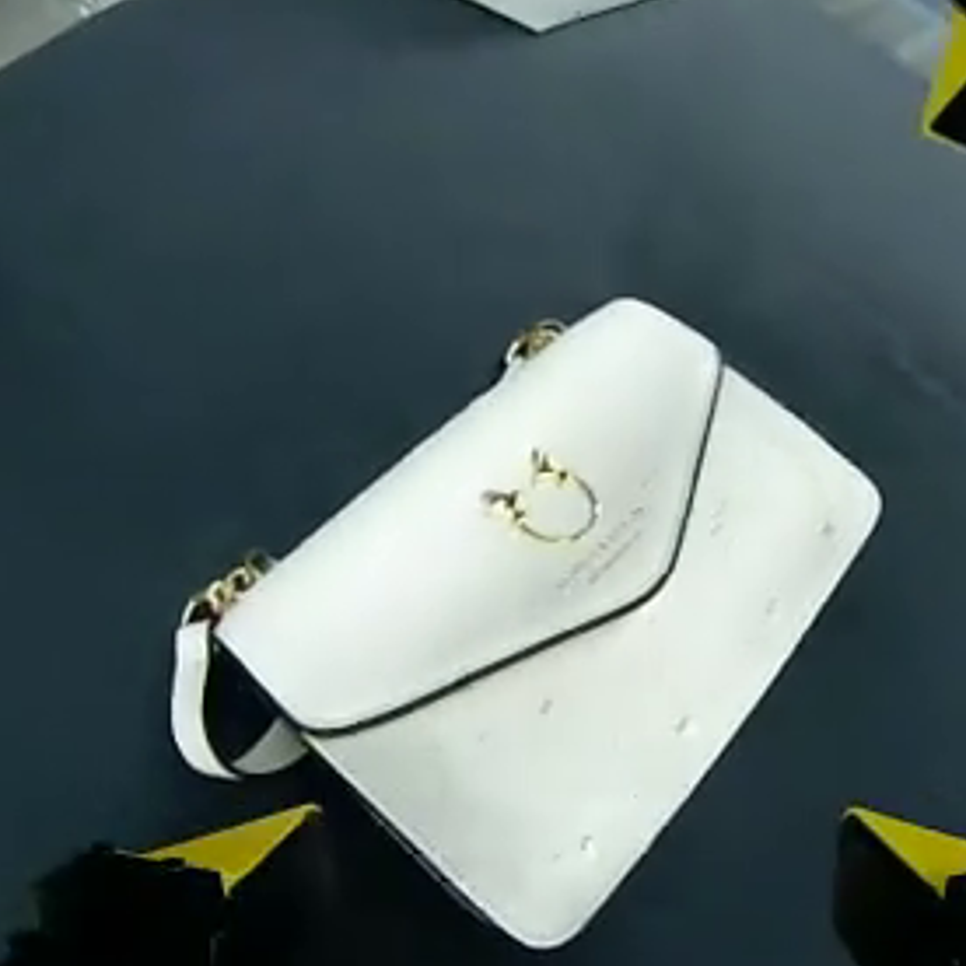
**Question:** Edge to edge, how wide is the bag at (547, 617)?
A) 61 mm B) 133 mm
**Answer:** B

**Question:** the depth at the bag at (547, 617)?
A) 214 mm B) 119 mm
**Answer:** A

